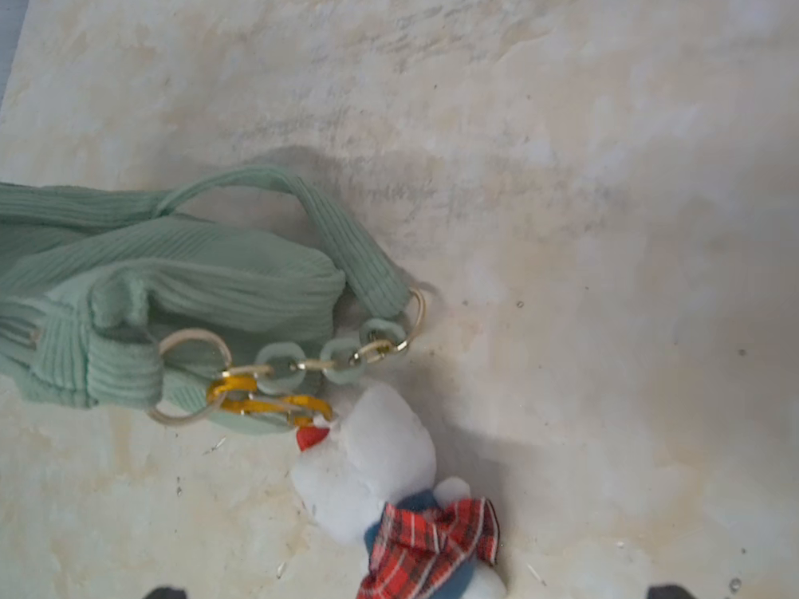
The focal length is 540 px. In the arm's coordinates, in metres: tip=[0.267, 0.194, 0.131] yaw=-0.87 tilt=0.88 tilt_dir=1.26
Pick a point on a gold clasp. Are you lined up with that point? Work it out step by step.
Gold clasp: pixel (265, 402)
Spot straight below the gripper: (594, 519)
Gap right in the picture ~ -0.115 m
Gap up in the picture ~ 0.038 m
Picture right, in the arm's axes = (cos(yaw), sin(yaw)) = (cos(-0.87), sin(-0.87)) = (0.645, -0.764)
Picture up, in the arm's axes = (-sin(yaw), cos(yaw)) = (0.764, 0.645)
Move = gap right * picture right + gap up * picture up = -0.115 * (0.645, -0.764) + 0.038 * (0.764, 0.645) = (-0.045, 0.112) m
Target = tip + move = (0.267, 0.194) + (-0.045, 0.112) = (0.222, 0.306) m
Distance to move = sqrt((-0.045)**2 + 0.112**2) = 0.121 m
Lined up (within 0.02 m)? 0.121 >= 0.02, so no
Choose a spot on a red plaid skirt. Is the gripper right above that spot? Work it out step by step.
Red plaid skirt: pixel (427, 561)
Spot straight below the gripper: (594, 519)
Gap right in the picture ~ -0.049 m
Gap up in the picture ~ -0.013 m
Picture right, in the arm's axes = (cos(yaw), sin(yaw)) = (cos(-0.87), sin(-0.87)) = (0.645, -0.764)
Picture up, in the arm's axes = (-sin(yaw), cos(yaw)) = (0.764, 0.645)
Move = gap right * picture right + gap up * picture up = -0.049 * (0.645, -0.764) + (-0.013) * (0.764, 0.645) = (-0.042, 0.029) m
Target = tip + move = (0.267, 0.194) + (-0.042, 0.029) = (0.225, 0.223) m
Distance to move = sqrt((-0.042)**2 + 0.029**2) = 0.051 m
Lined up (within 0.02 m)? 0.051 >= 0.02, so no
